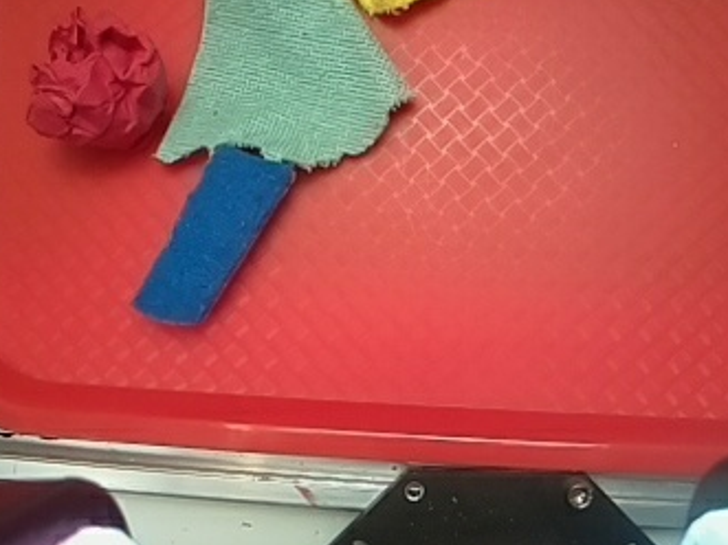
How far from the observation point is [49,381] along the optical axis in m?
0.28

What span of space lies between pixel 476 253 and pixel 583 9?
107mm

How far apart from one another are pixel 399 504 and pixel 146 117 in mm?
169

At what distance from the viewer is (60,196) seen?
11.36 inches

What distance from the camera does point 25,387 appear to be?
28.1cm

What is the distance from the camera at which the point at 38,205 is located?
11.37 inches

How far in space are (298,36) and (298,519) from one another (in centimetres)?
18.7

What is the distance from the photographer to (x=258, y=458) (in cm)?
28.0

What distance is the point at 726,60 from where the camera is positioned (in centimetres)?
27.7

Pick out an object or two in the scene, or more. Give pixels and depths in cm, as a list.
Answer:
- tray [601, 317]: 27.4 cm
- red paper [97, 84]: 25.6 cm
- light blue cloth [271, 31]: 28.1 cm
- sponge [210, 238]: 26.5 cm

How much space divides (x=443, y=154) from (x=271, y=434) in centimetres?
12.4

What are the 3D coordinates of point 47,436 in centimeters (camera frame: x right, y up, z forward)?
(-12.1, -6.3, 27.8)

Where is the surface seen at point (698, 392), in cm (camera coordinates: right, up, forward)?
(12.8, -4.6, 27.1)

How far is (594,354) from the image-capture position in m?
0.27

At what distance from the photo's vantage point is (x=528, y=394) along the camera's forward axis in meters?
0.27
